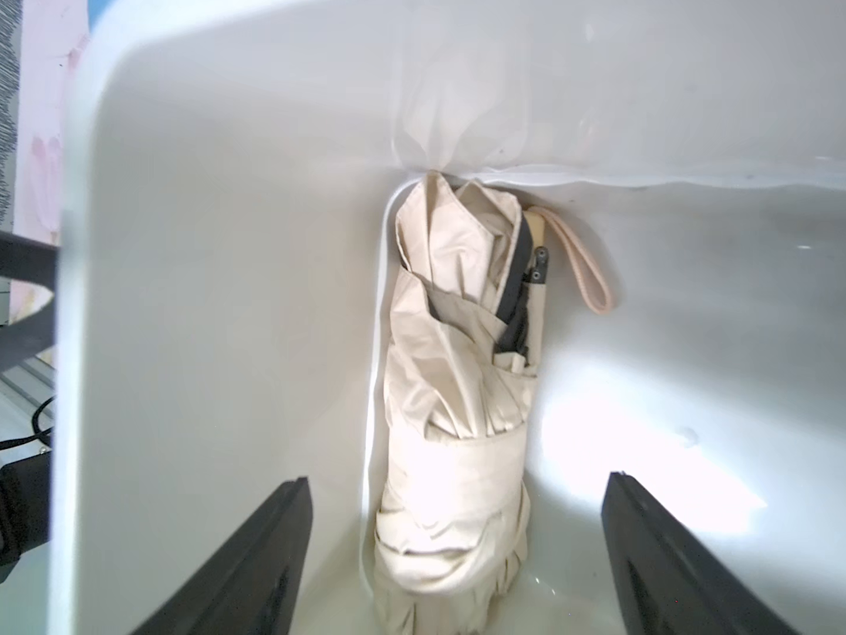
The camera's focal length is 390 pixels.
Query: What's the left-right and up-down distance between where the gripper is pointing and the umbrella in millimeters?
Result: 5 right, 12 up
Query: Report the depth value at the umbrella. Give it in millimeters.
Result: 154
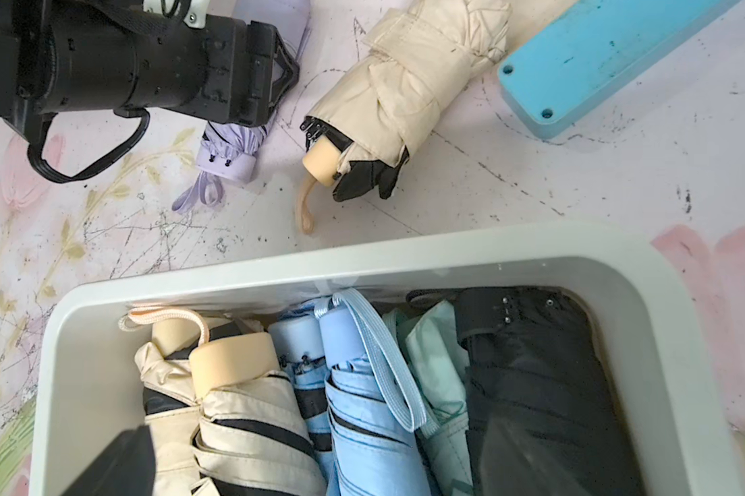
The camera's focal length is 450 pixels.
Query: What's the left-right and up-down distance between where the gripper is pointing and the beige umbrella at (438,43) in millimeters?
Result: 76 right, 40 up
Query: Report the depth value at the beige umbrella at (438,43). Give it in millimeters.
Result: 285
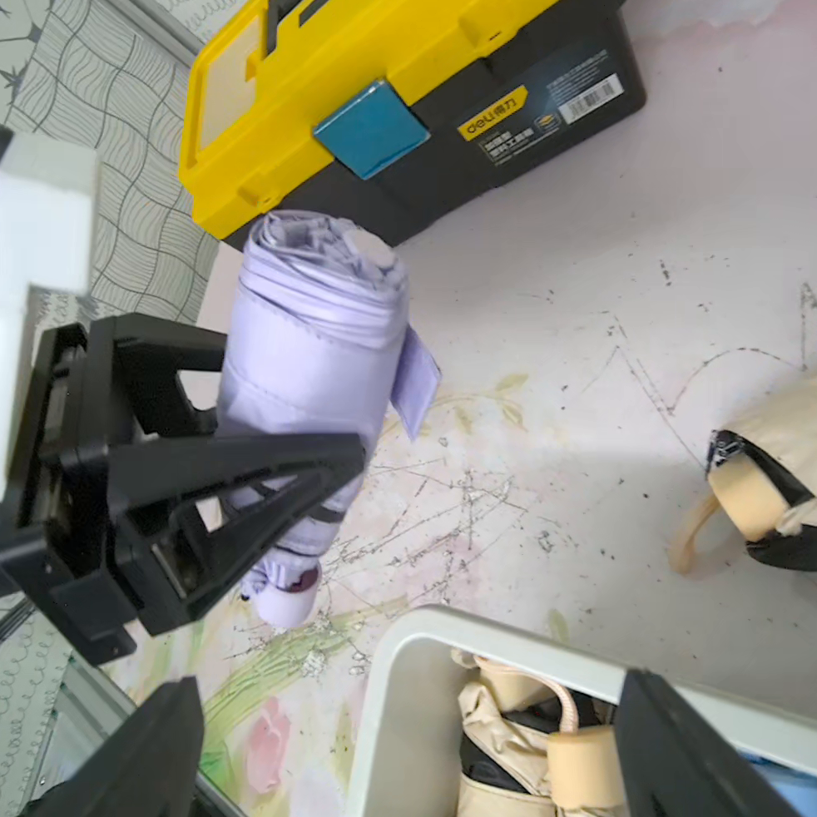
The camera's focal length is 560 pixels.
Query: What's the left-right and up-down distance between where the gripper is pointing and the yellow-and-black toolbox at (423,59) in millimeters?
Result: 10 right, 105 up
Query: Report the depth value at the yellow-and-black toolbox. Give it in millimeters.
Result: 350
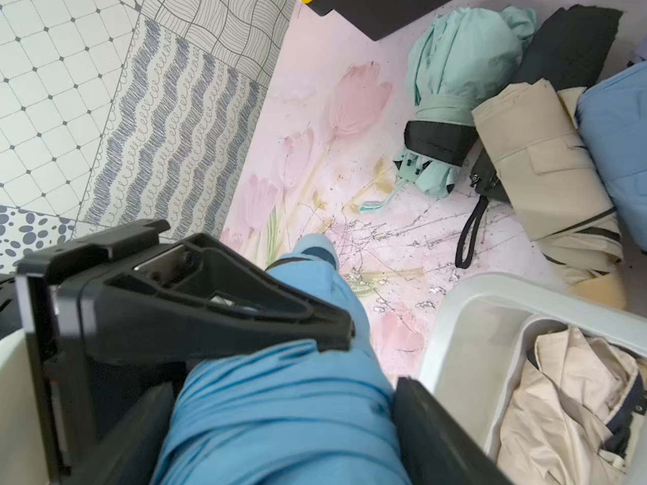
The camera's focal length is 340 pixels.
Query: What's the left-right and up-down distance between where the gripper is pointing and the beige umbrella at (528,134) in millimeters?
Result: 174 right, 24 up
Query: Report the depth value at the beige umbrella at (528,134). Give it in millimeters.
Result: 240
